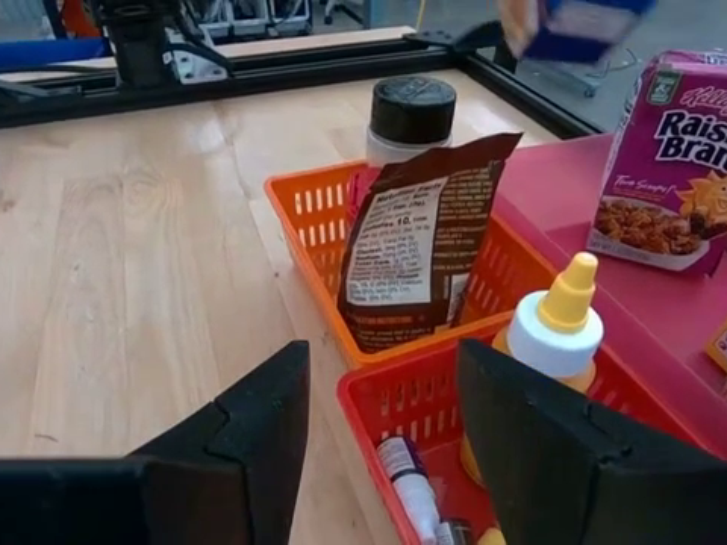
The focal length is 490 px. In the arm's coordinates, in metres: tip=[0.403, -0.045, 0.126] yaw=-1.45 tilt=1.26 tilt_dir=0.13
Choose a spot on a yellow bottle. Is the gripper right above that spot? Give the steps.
Yellow bottle: at (555, 329)
Where the gripper would land: below the image
Offset right in the image ≈ 0.058 m
Offset up in the image ≈ 0.034 m
Image right, in the arm's axes = (cos(yaw), sin(yaw)) = (cos(-1.45), sin(-1.45)) = (0.121, -0.993)
Image up, in the arm's axes = (-sin(yaw), cos(yaw)) = (0.993, 0.121)
Move = offset right × image right + offset up × image up = 0.058 × (0.121, -0.993) + 0.034 × (0.993, 0.121) = (0.041, -0.053) m
New position = tip + move = (0.403, -0.045) + (0.041, -0.053) = (0.444, -0.098) m
Length of the move = √(0.041² + (-0.053)²) = 0.067 m
Lined up (within 0.02 m)? 0.067 ≥ 0.02, so no
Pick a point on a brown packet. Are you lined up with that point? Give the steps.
Brown packet: at (420, 239)
Where the gripper would land: below the image
Offset right in the image ≈ 0.027 m
Offset up in the image ≈ 0.105 m
Image right, in the arm's axes = (cos(yaw), sin(yaw)) = (cos(-1.45), sin(-1.45)) = (0.121, -0.993)
Image up, in the arm's axes = (-sin(yaw), cos(yaw)) = (0.993, 0.121)
Move = offset right × image right + offset up × image up = 0.027 × (0.121, -0.993) + 0.105 × (0.993, 0.121) = (0.108, -0.014) m
New position = tip + move = (0.403, -0.045) + (0.108, -0.014) = (0.511, -0.059) m
Length of the move = √(0.108² + (-0.014)²) = 0.109 m
Lined up (within 0.02 m)? 0.109 ≥ 0.02, so no
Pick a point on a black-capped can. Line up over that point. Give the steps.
Black-capped can: at (411, 111)
Where the gripper would land: below the image
Offset right in the image ≈ 0.029 m
Offset up in the image ≈ 0.169 m
Image right, in the arm's axes = (cos(yaw), sin(yaw)) = (cos(-1.45), sin(-1.45)) = (0.121, -0.993)
Image up, in the arm's axes = (-sin(yaw), cos(yaw)) = (0.993, 0.121)
Move = offset right × image right + offset up × image up = 0.029 × (0.121, -0.993) + 0.169 × (0.993, 0.121) = (0.171, -0.008) m
New position = tip + move = (0.403, -0.045) + (0.171, -0.008) = (0.574, -0.053) m
Length of the move = √(0.171² + (-0.008)²) = 0.171 m
Already lined up (within 0.02 m)? 0.171 ≥ 0.02, so no
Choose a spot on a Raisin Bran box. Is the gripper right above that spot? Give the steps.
Raisin Bran box: at (673, 159)
Where the gripper would land: below the image
Offset right in the image ≈ 0.180 m
Offset up in the image ≈ 0.181 m
Image right, in the arm's axes = (cos(yaw), sin(yaw)) = (cos(-1.45), sin(-1.45)) = (0.121, -0.993)
Image up, in the arm's axes = (-sin(yaw), cos(yaw)) = (0.993, 0.121)
Move = offset right × image right + offset up × image up = 0.180 × (0.121, -0.993) + 0.181 × (0.993, 0.121) = (0.202, -0.157) m
New position = tip + move = (0.403, -0.045) + (0.202, -0.157) = (0.605, -0.202) m
Length of the move = √(0.202² + (-0.157)²) = 0.256 m
Lined up (within 0.02 m)? 0.256 ≥ 0.02, so no
